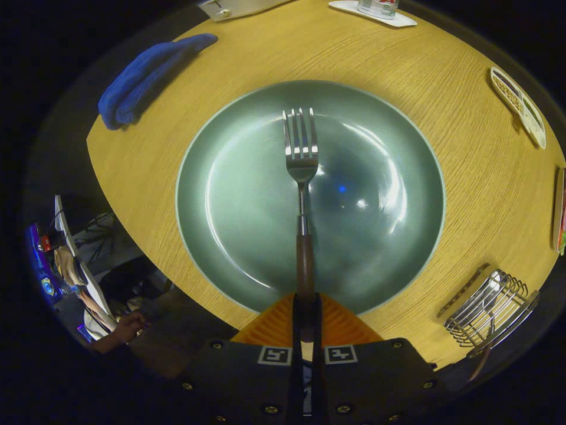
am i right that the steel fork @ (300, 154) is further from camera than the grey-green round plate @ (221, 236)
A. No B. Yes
A

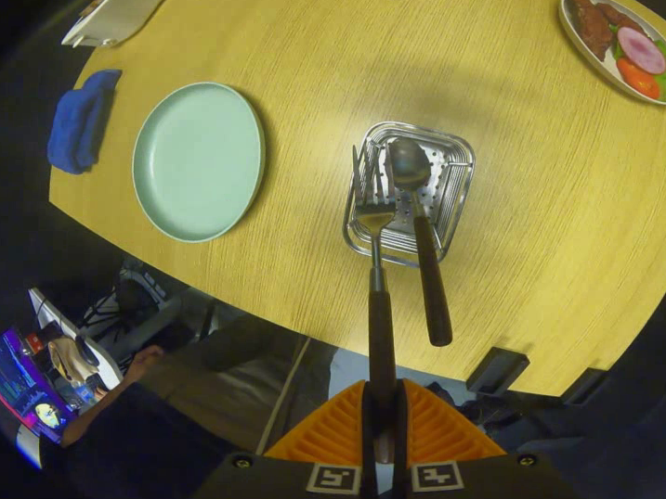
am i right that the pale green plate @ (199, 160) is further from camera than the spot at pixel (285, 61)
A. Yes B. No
A

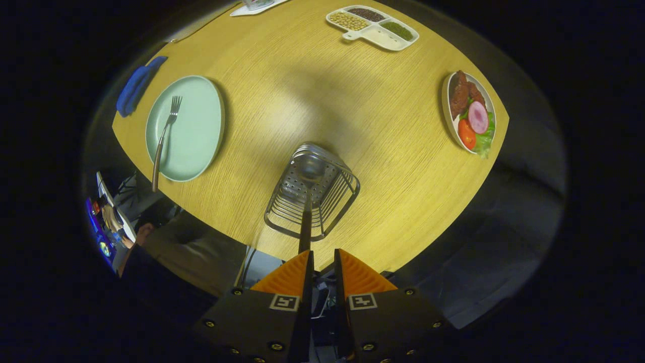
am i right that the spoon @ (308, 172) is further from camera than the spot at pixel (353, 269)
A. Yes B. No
A

